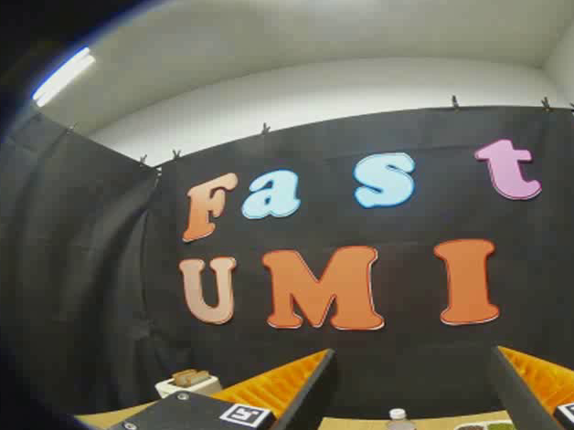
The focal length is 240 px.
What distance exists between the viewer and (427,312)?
0.537 m

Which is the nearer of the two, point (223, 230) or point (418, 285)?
point (418, 285)

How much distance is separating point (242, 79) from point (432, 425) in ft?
6.181

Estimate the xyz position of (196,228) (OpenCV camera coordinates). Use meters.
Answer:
(-0.414, 0.048, 1.043)

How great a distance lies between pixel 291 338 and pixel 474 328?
1.852ft

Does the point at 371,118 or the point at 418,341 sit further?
the point at 371,118

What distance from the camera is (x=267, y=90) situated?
1.243 metres

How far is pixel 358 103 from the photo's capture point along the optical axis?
0.987 meters

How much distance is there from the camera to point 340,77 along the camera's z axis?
3.564 feet

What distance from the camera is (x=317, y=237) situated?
75.2 cm

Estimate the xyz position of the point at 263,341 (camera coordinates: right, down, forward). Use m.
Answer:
(-0.108, 0.417, 0.749)

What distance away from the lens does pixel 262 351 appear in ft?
2.430

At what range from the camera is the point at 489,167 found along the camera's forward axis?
551mm

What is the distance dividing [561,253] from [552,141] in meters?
0.440

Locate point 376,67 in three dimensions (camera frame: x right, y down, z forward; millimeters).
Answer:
(376, -782, 1034)

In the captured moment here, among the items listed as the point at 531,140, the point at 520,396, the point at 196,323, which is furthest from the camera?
the point at 196,323

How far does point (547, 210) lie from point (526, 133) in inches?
12.01

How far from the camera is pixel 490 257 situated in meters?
0.487

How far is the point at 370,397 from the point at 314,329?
274mm

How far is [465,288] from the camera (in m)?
0.502

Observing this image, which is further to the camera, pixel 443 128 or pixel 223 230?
pixel 223 230

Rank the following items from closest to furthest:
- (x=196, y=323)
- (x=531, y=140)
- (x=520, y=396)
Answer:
(x=520, y=396) → (x=531, y=140) → (x=196, y=323)

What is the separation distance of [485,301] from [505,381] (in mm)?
605
